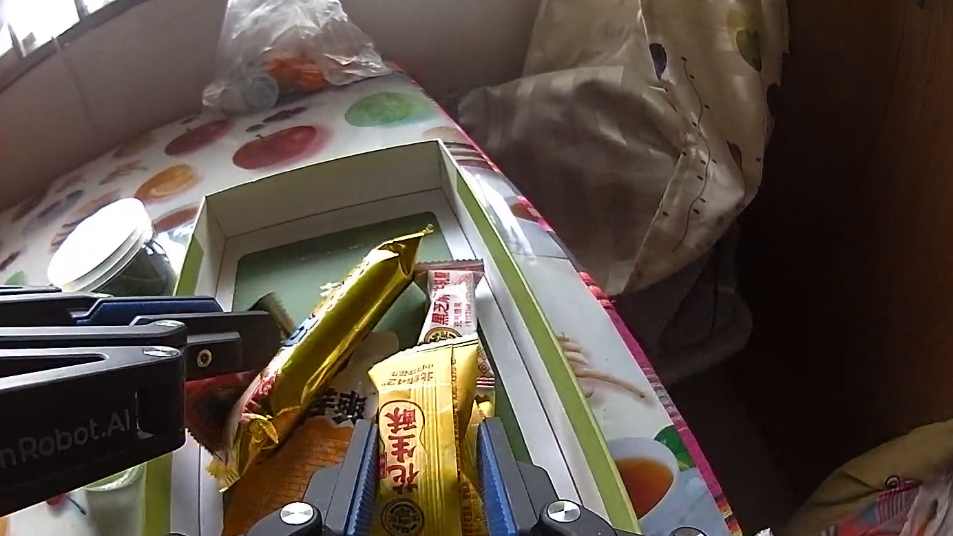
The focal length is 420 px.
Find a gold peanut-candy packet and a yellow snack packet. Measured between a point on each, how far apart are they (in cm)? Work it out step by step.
Gold peanut-candy packet: pixel (274, 404), depth ≈ 13.8 cm
Yellow snack packet: pixel (427, 386), depth ≈ 11.7 cm
Gap across the image ≈ 5.4 cm
Depth gap = 13.8 - 11.7 = 2.1 cm
Straight-line distance = √(gap across the image² + depth gap²) = √(5.4² + 2.1²) = 5.8 cm
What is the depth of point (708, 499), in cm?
12.4
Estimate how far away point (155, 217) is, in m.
0.295
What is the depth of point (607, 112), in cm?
44.6
